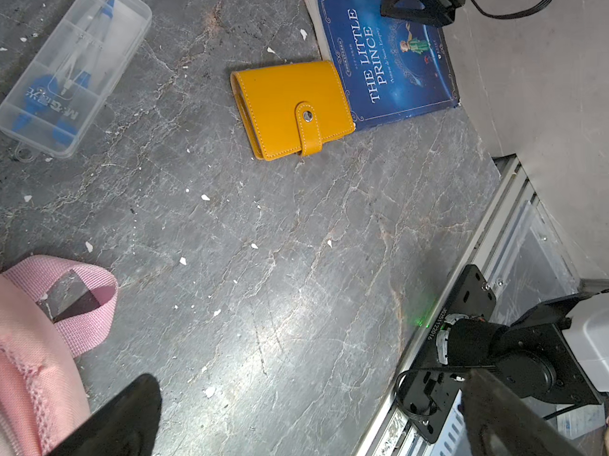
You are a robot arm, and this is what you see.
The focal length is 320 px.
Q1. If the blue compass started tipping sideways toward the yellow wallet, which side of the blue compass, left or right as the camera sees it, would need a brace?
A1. Right.

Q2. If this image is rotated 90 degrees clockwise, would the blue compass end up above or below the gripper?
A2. Above.

